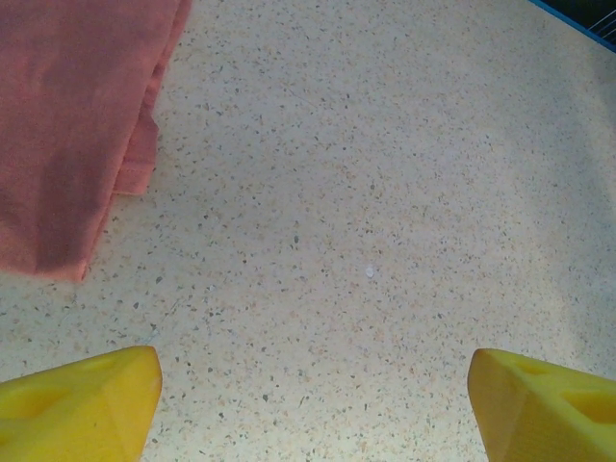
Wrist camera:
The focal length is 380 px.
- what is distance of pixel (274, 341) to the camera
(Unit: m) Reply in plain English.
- Depth: 0.241 m.
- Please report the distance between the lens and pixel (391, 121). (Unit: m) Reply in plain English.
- Looks like 0.338 m.
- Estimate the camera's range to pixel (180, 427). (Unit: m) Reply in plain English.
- Estimated at 0.206 m.
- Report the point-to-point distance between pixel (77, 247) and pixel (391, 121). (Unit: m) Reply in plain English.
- Approximately 0.266 m.
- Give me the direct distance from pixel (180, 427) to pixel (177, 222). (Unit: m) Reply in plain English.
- Roughly 0.118 m.
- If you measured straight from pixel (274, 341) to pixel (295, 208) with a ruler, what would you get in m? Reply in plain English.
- 0.094 m
